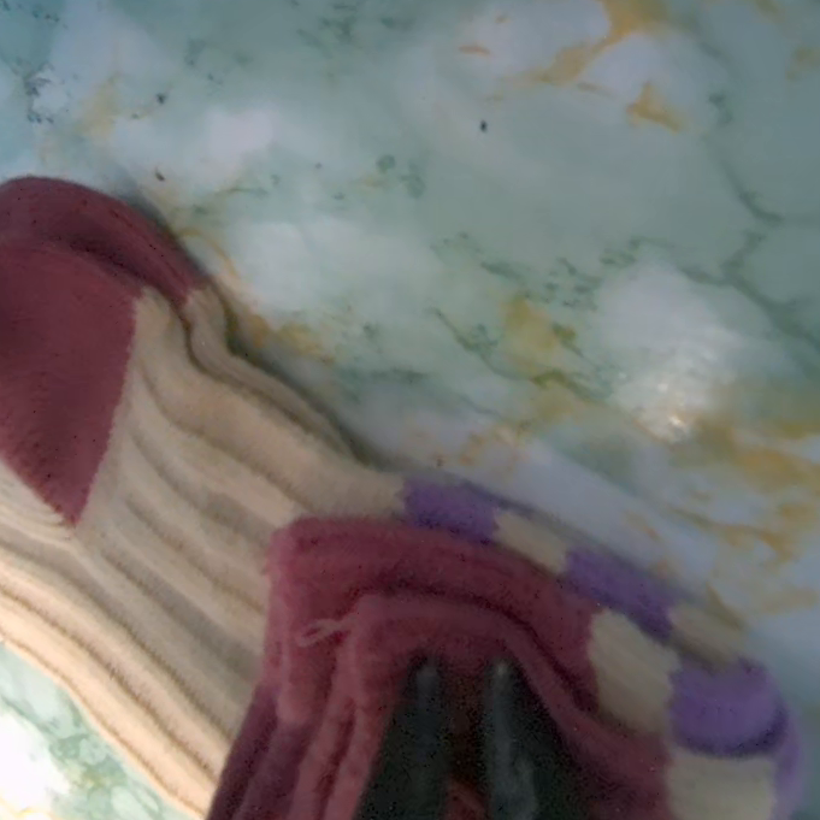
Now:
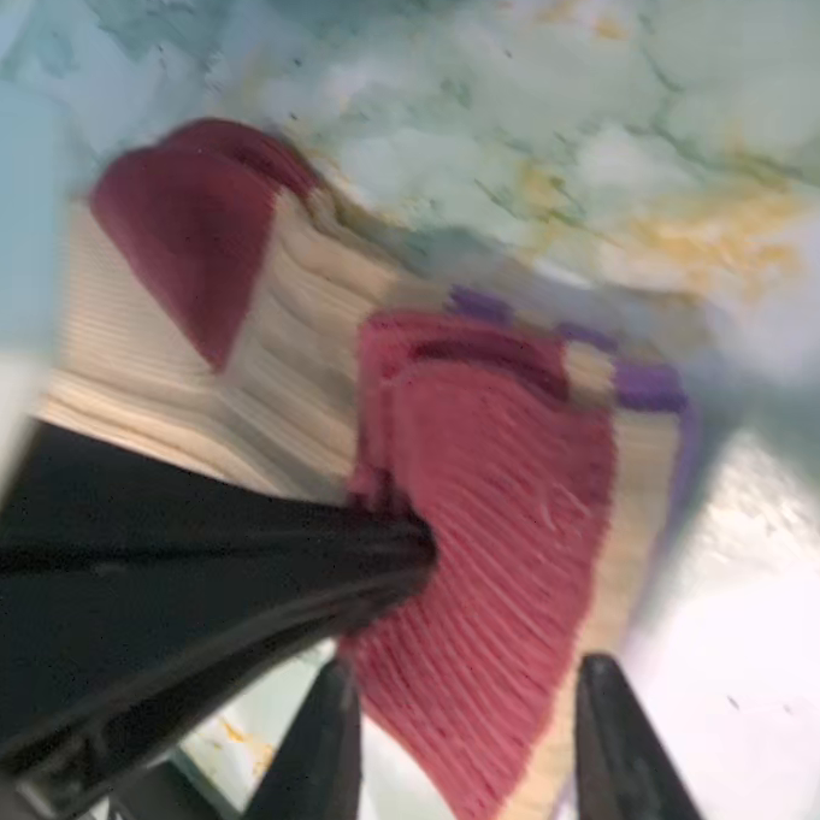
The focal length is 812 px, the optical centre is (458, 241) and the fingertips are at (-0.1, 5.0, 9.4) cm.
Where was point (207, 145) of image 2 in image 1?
[32, 226]
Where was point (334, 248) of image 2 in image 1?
[221, 397]
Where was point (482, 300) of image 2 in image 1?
[450, 508]
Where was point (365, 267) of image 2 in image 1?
[270, 434]
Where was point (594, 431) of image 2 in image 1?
[639, 776]
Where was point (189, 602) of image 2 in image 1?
out of view
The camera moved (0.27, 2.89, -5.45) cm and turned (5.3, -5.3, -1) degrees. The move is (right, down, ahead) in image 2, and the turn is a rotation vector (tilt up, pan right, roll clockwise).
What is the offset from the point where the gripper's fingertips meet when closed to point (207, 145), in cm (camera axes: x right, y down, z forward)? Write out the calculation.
Same point in image 1: (32, 226)
Lens distortion: small
Without the rotation = (32, 226) rotated by (-5.3, 5.3, 1) degrees = (123, 294)
Parallax in y = 294 − 145 = 149 px
Pixels from centre = 294 − 241 = 53 px
Depth = (focal length × move down − pixels from centre × move ahead) ÷ parallax = (812 × 2.89 − 53 × (-5.45)) ÷ 149 = (2346.68 − (-288.85)) ÷ 149 = 2635.53 ÷ 149 = 17.7 cm
Right of the camera = (x − centre x) × depth ÷ focal length = (207 − 458) × 17.7 ÷ 812 = -5.5 cm
Down from the camera = (y − centre y) × depth ÷ focal length = (145 − 241) × 17.7 ÷ 812 = -2.1 cm
Offset = (right, down, depth) − fingertips = (-5.5, -2.1, 17.7) − (-0.1, 5.0, 9.4) = (-5.4, -7.1, 8.3) cm
If I closed now, would that point be between the fingertips? no
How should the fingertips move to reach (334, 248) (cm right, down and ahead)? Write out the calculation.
Same point in image 1: (221, 397)
Lens distortion: small
Without the rotation = (221, 397) rotated by (-5.3, 5.3, 1) degrees = (293, 469)
Parallax in y = 469 − 248 = 221 px
Pixels from centre = 469 − 241 = 228 px
Depth = (focal length × move down − pixels from centre × move ahead) ÷ parallax = (812 × 2.89 − 228 × (-5.45)) ÷ 221 = (2346.68 − (-1242.6)) ÷ 221 = 3589.28 ÷ 221 = 16.2 cm
Right of the camera = (x − centre x) × depth ÷ focal length = (334 − 458) × 16.2 ÷ 812 = -2.5 cm
Down from the camera = (y − centre y) × depth ÷ focal length = (248 − 241) × 16.2 ÷ 812 = 0.1 cm
Offset = (right, down, depth) − fingertips = (-2.5, 0.1, 16.2) − (-0.1, 5.0, 9.4) = (-2.4, -4.9, 6.8) cm
If I closed now, would that point be between the fingertips? no
